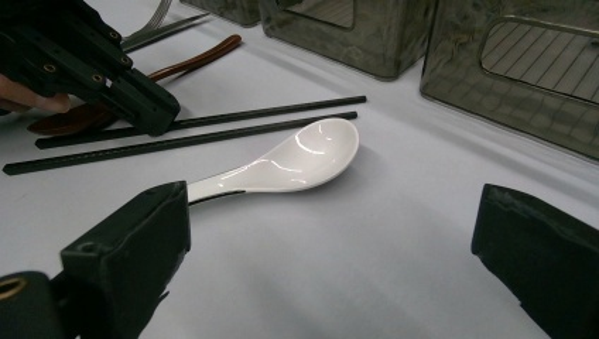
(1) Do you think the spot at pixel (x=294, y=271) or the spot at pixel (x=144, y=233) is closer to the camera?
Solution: The spot at pixel (x=144, y=233)
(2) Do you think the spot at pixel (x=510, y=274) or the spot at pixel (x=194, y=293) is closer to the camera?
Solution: The spot at pixel (x=510, y=274)
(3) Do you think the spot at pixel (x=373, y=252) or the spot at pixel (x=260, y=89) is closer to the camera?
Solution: The spot at pixel (x=373, y=252)
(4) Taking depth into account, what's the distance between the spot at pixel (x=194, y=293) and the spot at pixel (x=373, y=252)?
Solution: 3.3 inches
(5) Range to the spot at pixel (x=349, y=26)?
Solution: 8.7 inches
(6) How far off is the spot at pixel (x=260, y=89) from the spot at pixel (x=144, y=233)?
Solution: 7.6 inches
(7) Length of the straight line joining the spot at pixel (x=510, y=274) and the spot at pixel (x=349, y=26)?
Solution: 7.7 inches
